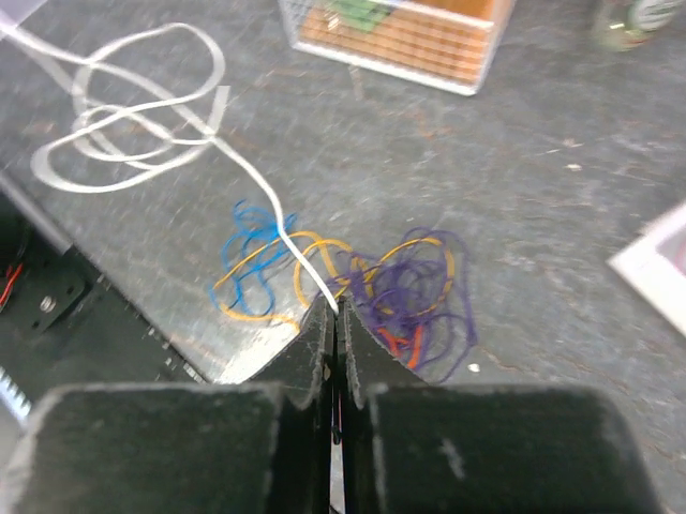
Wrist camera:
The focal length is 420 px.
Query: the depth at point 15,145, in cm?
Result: Roughly 44 cm.
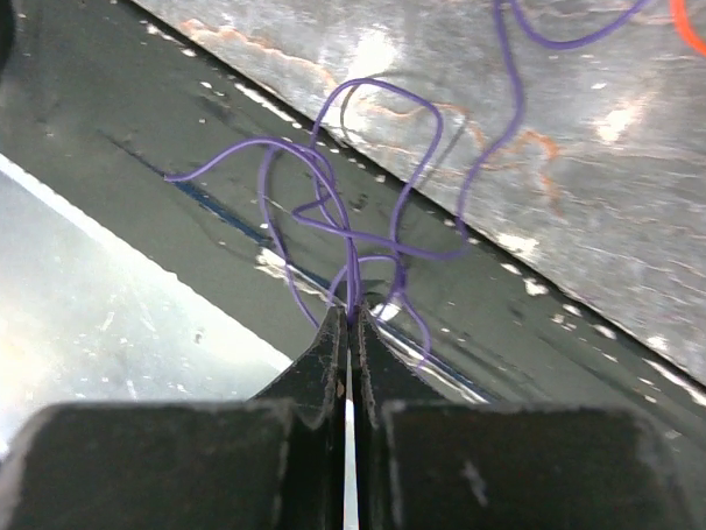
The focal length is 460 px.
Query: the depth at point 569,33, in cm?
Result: Roughly 14 cm.
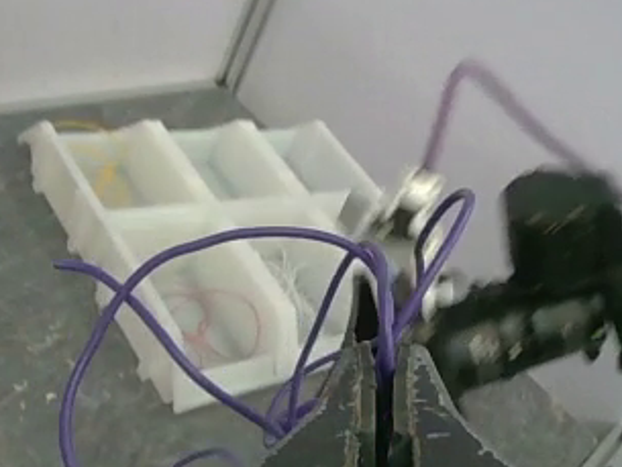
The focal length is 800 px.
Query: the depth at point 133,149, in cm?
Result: Roughly 90 cm.
